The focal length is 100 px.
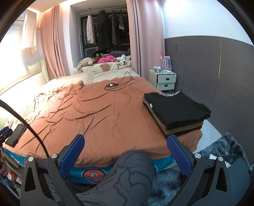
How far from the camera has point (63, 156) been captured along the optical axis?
6.5cm

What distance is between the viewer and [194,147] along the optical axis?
341 mm

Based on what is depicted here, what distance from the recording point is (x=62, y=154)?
67 millimetres

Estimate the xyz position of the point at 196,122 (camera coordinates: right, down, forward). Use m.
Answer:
(0.262, 0.063, 0.304)

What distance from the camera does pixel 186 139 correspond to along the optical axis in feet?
1.05

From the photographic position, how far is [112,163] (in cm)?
28.8

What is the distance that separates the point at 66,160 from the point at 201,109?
457 mm

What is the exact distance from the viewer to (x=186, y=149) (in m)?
0.07

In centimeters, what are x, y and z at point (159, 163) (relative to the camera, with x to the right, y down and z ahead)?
(14.3, 24.7, 36.1)

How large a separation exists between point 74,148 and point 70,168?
21mm

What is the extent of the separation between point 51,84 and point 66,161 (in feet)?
4.16

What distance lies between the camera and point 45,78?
132.2cm

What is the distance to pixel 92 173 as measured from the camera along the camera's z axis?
0.30 metres

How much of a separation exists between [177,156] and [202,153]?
82.5 cm
